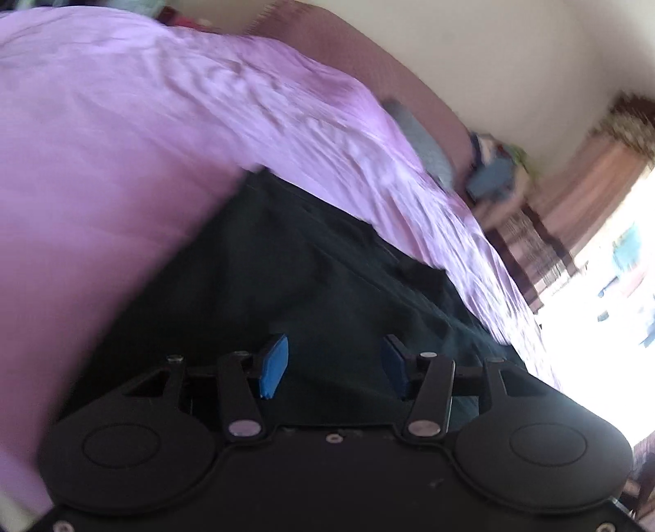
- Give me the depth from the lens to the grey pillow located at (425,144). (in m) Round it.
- 1.67 meters
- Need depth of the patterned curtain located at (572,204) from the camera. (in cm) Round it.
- 159 centimeters
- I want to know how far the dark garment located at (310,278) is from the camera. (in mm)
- 226 millimeters
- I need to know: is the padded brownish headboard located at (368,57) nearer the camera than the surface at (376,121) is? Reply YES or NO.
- NO
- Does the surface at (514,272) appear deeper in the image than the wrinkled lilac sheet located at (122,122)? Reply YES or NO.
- YES
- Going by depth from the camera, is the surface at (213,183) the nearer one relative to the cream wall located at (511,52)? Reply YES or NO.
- YES
